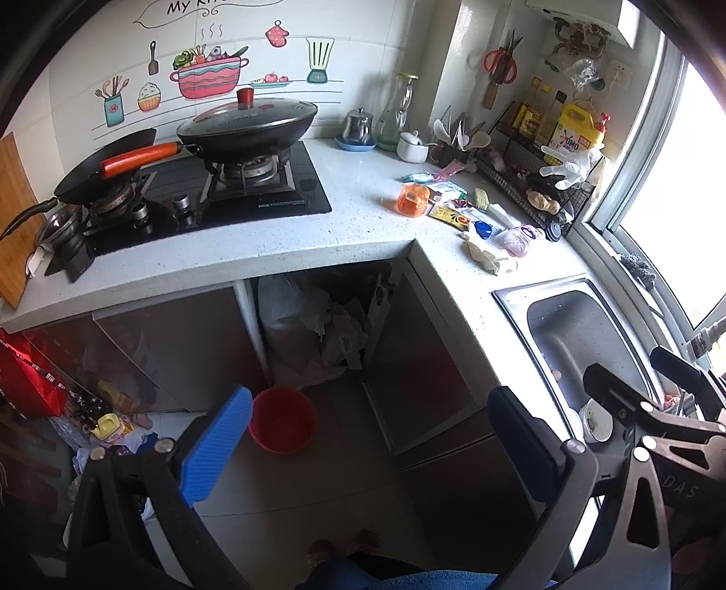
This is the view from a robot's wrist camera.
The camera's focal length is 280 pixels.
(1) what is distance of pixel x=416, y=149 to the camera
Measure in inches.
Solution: That's 27.5 in.
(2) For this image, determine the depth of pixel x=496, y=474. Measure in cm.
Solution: It's roughly 38.2 cm from the lens.
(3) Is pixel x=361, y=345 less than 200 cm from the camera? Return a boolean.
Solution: true
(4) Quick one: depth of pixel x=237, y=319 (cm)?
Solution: Maybe 55.2 cm.
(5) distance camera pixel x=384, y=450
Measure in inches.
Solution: 36.9 in or so.
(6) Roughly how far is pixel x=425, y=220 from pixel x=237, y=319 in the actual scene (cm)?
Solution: Just about 45.3 cm.
